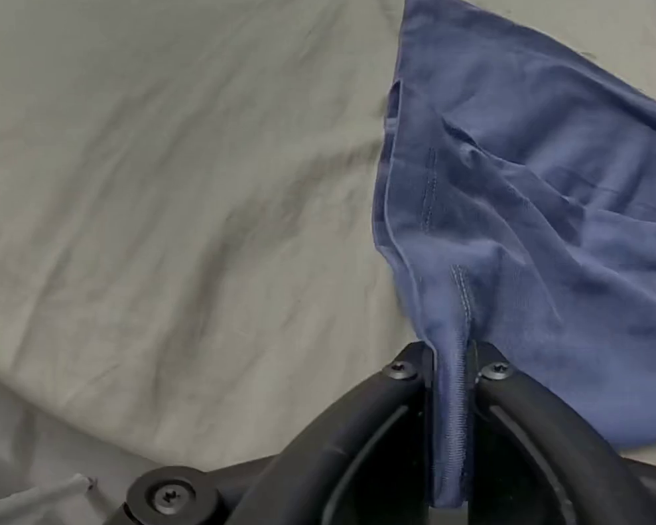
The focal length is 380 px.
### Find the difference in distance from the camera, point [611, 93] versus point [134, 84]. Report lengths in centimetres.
Around 4.4 centimetres

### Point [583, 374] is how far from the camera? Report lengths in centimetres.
Around 14.7 centimetres

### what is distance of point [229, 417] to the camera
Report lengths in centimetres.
Around 13.9 centimetres

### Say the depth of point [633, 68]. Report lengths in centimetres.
Around 29.0 centimetres

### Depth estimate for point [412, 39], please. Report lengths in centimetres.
Around 22.5 centimetres

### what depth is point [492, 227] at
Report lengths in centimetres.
Around 17.2 centimetres

